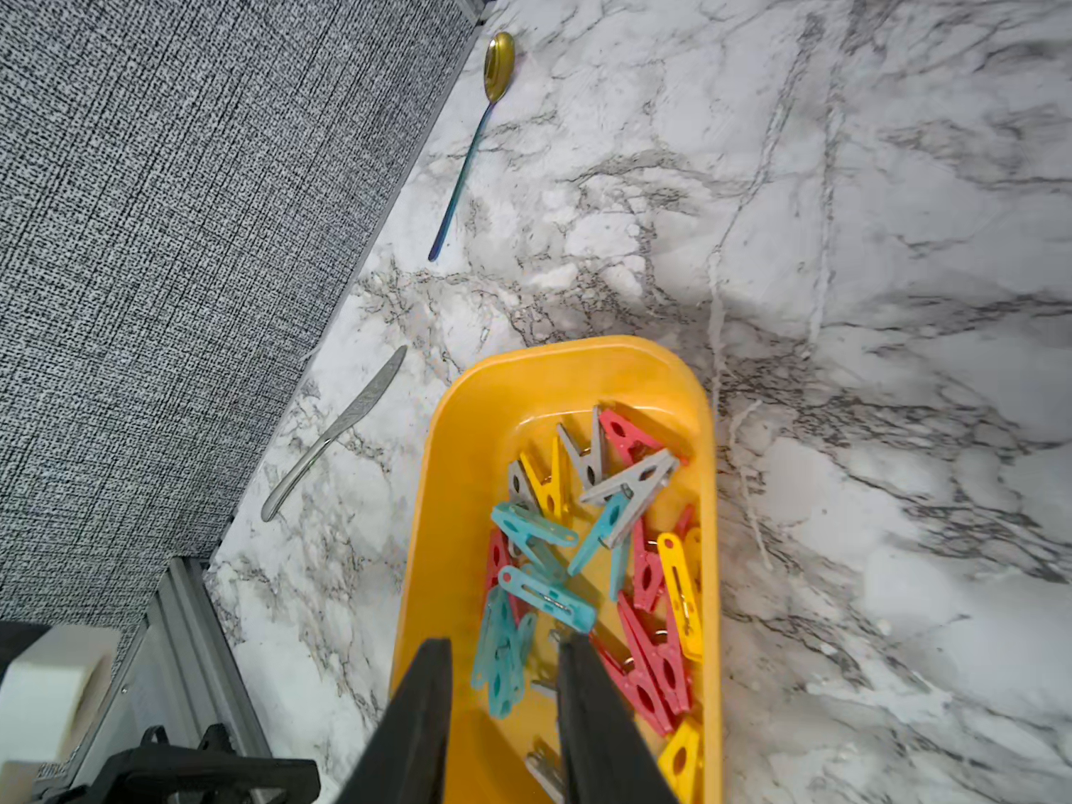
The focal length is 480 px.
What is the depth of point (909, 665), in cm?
19.2
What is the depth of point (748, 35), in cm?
31.6
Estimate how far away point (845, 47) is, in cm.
27.6
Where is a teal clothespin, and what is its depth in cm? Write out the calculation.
Position in the image: (542, 594)
Endpoints: (500, 570), (594, 622)
Size in pixels = sqrt((594 - 500)^2 + (622 - 570)^2) = 107 px
Actual size: about 5.9 cm
Distance from the camera = focal length * actual size / size in pixels = 480 * 5.9 / 107 = 26.5 cm
